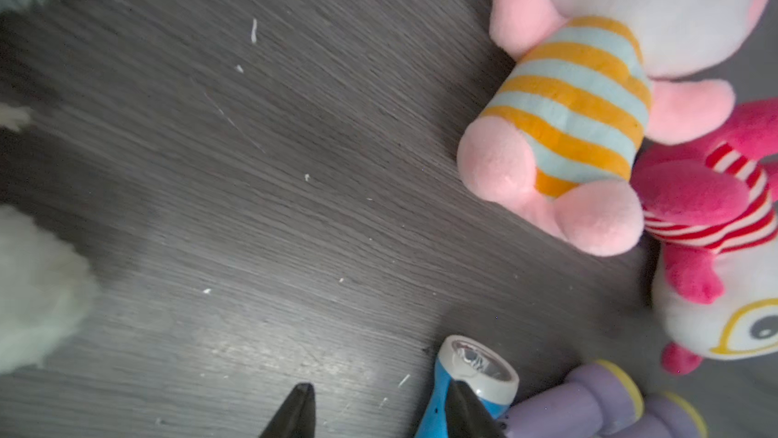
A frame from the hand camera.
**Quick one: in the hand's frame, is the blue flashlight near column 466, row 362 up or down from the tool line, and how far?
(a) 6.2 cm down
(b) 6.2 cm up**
a

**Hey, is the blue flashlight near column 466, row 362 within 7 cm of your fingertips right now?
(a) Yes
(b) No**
b

